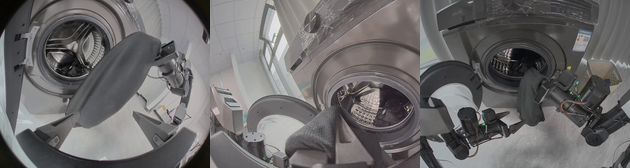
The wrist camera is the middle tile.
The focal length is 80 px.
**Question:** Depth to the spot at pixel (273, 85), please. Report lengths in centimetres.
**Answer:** About 331.1 centimetres from the camera.

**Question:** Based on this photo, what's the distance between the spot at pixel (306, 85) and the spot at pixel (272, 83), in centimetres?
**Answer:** 344.8 centimetres or so.

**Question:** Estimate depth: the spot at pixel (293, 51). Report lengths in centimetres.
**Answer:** Close to 30.4 centimetres.

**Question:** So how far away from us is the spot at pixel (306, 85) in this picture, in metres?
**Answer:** Roughly 0.349 metres from the viewpoint.

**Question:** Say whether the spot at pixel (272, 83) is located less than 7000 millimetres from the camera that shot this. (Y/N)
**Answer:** Y

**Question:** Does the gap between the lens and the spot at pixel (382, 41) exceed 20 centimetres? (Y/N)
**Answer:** N

